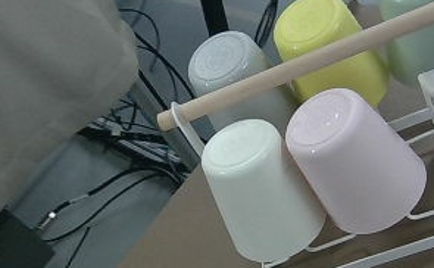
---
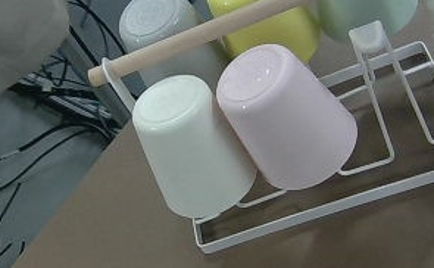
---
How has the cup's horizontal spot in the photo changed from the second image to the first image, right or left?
Right.
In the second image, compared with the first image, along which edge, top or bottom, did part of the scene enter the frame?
Bottom.
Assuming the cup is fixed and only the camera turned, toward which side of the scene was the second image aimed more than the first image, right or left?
Right.
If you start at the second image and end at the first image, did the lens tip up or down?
Up.
